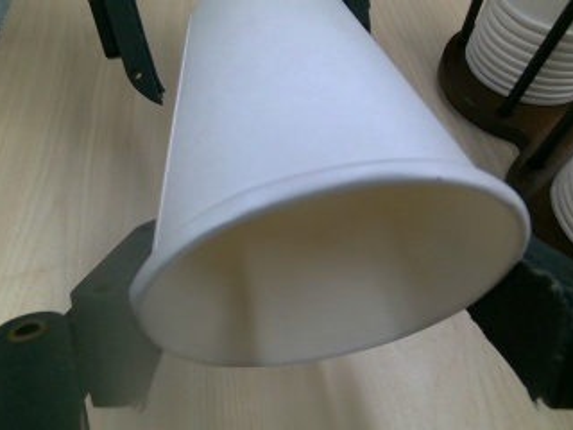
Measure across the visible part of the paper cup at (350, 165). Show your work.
Actual size ≈ 7.0 cm
Edge pixels: (308, 358), (377, 47)
Apparent size = √((377 − 308)² + (358 − 47)²) = 319 px
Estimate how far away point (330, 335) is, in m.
0.094
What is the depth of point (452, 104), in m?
0.241
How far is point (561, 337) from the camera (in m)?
0.068
